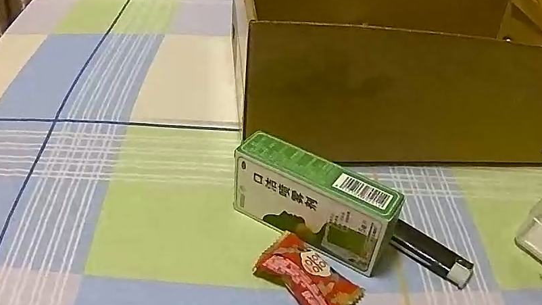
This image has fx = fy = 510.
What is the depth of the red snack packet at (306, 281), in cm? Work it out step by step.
Actual size ≈ 3.2 cm
Endpoints: (294, 297), (325, 259)
Size in pixels = √((325 - 294)² + (297 - 259)²) = 49 px
Distance from the camera = focal length · actual size / size in pixels = 510 · 3.2 / 49 = 33.3 cm
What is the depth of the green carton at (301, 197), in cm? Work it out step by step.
Actual size ≈ 11.8 cm
Endpoints: (234, 168), (391, 237)
Size in pixels = √((391 - 234)² + (237 - 168)²) = 171 px
Distance from the camera = focal length · actual size / size in pixels = 510 · 11.8 / 171 = 35.2 cm
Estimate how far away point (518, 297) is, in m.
0.34
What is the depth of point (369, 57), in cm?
34.6
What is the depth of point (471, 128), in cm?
40.3
